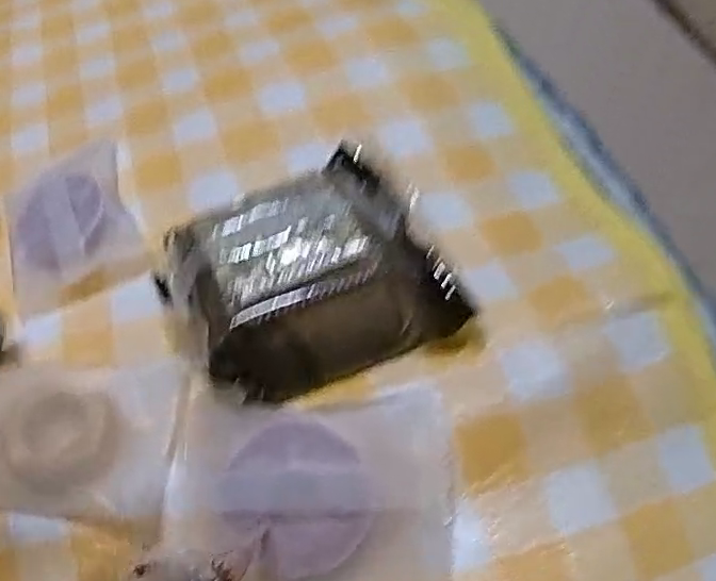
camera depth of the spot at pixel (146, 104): 11.4 inches
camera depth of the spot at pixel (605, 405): 7.4 inches
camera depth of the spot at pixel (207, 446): 7.3 inches
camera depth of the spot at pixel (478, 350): 7.9 inches
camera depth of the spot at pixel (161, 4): 13.4 inches
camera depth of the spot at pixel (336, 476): 6.8 inches
